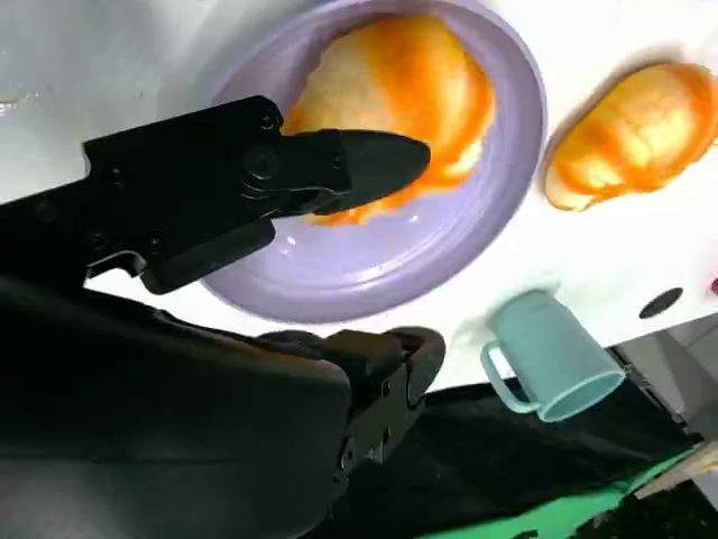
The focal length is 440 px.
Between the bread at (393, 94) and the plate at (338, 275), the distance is 13.4 centimeters.
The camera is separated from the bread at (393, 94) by 17.1 centimeters.
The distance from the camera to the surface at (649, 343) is 185.1 centimeters.
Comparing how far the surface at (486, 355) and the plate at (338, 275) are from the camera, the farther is the surface at (486, 355).
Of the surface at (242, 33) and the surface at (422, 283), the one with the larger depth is the surface at (422, 283).
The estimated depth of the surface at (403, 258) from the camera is 29.4 centimeters.
